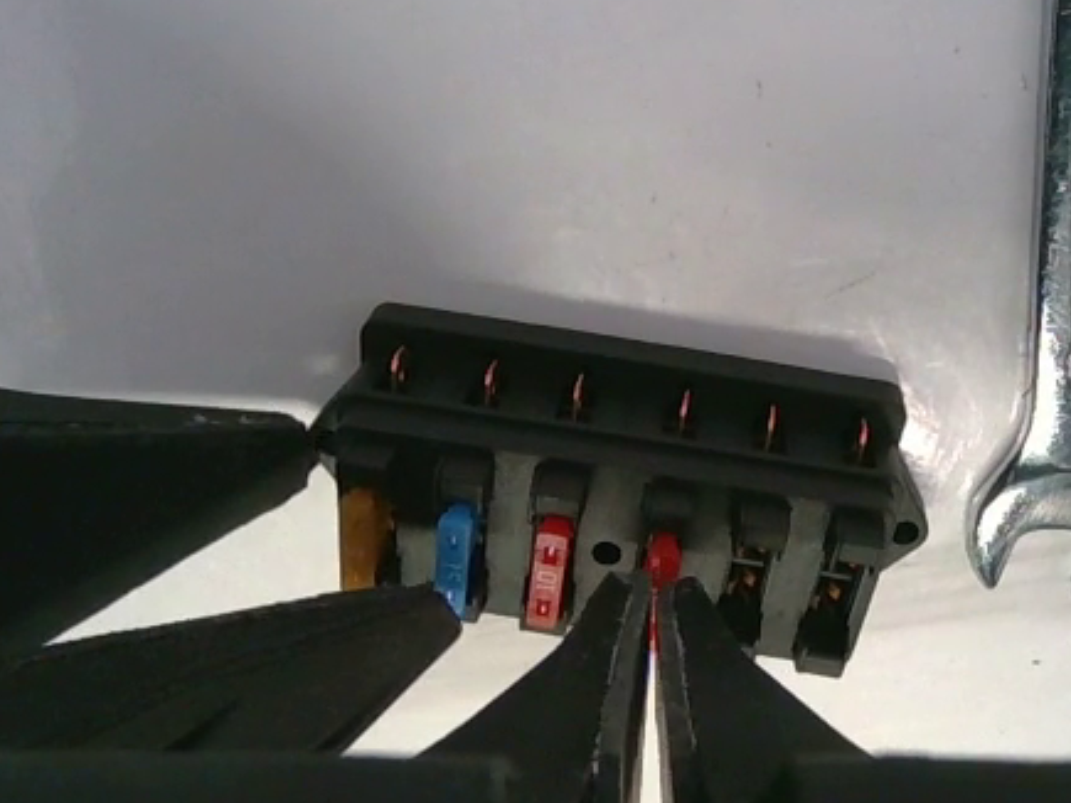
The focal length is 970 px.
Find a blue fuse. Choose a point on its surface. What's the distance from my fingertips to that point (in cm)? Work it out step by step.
Where the fingertips would meet: at (632, 596), depth ≈ 14.9 cm
Blue fuse: at (456, 528), depth ≈ 15.2 cm
Ahead = object depth − fingertip depth = 15.2 − 14.9 = 0.3 cm
Right of the fingertips ≈ -2.8 cm
Down from the fingertips ≈ -1.0 cm
Distance = √(ahead² + right² + down²) = √(0.3² + (-2.8)² + (-1.0)²) = 3.0 cm
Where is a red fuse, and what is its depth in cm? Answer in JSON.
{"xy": [555, 533], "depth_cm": 15.1}
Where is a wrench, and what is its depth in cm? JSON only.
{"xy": [1064, 479], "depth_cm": 17.5}
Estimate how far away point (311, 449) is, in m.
0.168
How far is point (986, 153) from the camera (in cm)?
14.9
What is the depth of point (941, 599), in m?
0.198
